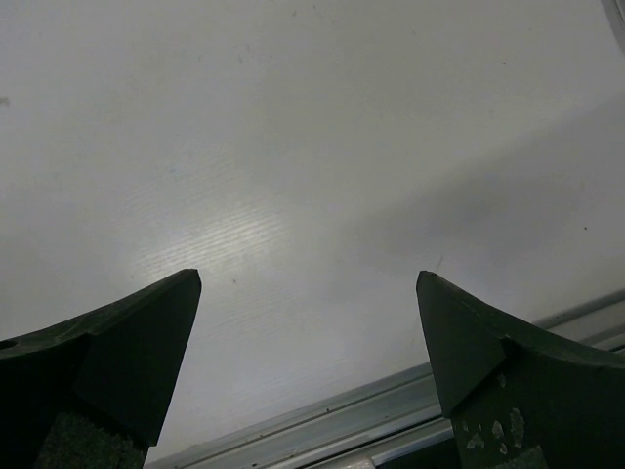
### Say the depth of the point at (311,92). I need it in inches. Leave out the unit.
13.8

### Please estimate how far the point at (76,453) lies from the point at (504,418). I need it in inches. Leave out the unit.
3.5

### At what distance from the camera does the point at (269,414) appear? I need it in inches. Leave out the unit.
14.4

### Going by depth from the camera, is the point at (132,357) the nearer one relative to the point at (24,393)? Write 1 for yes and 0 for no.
0

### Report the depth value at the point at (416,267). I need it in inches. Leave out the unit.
13.8

